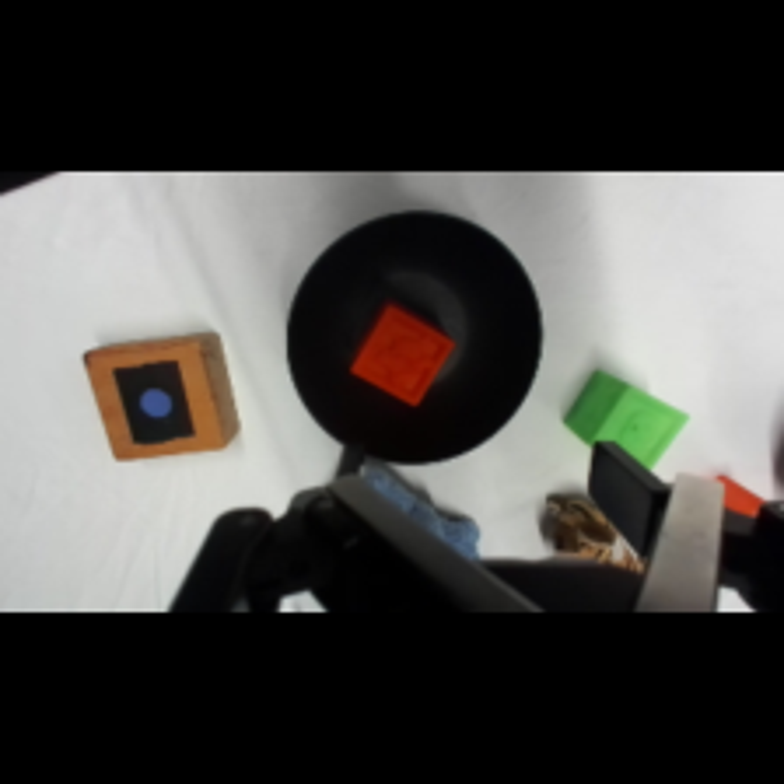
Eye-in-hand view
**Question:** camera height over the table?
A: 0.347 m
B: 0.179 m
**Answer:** A: 0.347 m

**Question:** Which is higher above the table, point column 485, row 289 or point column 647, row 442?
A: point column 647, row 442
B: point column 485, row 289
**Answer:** A: point column 647, row 442

